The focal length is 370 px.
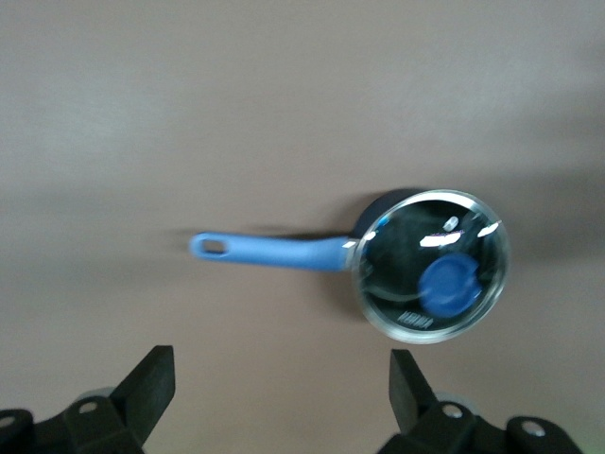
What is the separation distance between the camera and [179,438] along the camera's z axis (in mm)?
528

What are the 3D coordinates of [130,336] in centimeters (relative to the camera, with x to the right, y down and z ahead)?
(-23.5, 14.1, 48.9)

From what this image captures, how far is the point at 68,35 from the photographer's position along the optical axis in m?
0.407

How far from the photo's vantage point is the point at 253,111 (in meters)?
0.435

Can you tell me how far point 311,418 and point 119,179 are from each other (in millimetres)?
420

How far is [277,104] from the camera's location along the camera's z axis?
43.5 centimetres

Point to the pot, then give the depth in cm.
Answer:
[431, 265], 35.7 cm

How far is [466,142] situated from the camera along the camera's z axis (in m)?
0.457

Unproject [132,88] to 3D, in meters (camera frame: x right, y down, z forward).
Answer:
(-0.201, -0.166, 0.423)

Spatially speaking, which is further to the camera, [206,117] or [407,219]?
[206,117]

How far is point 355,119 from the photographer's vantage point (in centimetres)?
44.4

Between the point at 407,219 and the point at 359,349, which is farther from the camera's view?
the point at 359,349

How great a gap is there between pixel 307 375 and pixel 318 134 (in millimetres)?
329

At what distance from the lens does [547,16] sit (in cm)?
43.0

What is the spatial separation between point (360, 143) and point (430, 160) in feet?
0.301

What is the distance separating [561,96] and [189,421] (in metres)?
0.658

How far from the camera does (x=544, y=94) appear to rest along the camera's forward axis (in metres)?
0.450

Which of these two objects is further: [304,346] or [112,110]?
[304,346]
